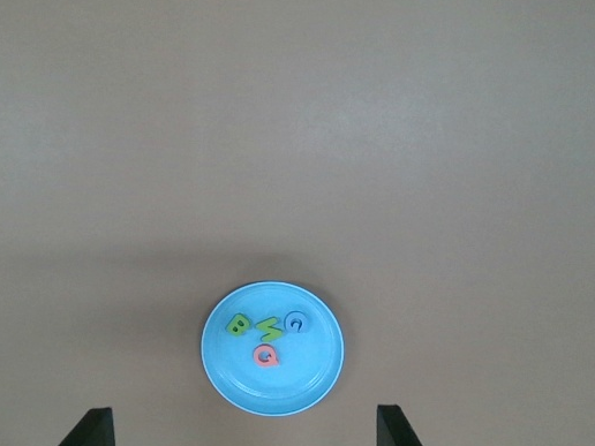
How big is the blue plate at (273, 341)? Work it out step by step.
True span ≈ 19.7 cm
Edges: (201, 348), (343, 348)
Span in the image = 343 − 201 = 142 px
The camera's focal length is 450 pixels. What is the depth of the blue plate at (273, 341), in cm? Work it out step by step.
Depth = focal length × true span ÷ span in the image = 450 × 19.7 ÷ 142 = 62.4 cm
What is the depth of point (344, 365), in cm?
64.1
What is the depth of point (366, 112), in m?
0.584
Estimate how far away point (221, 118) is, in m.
0.595
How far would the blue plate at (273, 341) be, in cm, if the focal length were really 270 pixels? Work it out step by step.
Depth = focal length × true span ÷ span in the image = 270 × 19.7 ÷ 142 = 37.5 cm
